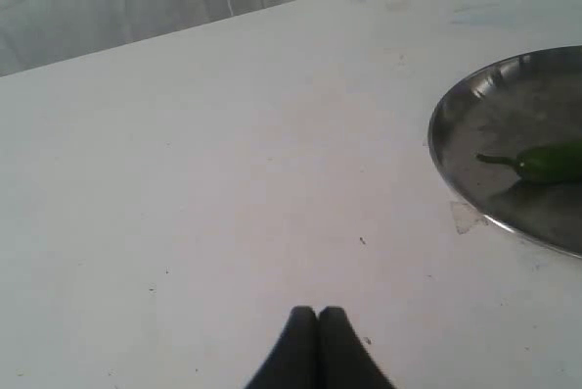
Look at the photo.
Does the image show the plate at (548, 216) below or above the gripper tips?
In the image, the plate at (548, 216) is above the gripper tips.
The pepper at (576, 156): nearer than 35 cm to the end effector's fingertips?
yep
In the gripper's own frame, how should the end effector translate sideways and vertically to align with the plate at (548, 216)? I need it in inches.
In the gripper frame, pointing the fingers straight at the plate at (548, 216) calls for a shift of 5.6 in to the right and 1.4 in down.
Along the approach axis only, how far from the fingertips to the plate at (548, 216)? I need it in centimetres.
17.8 cm.
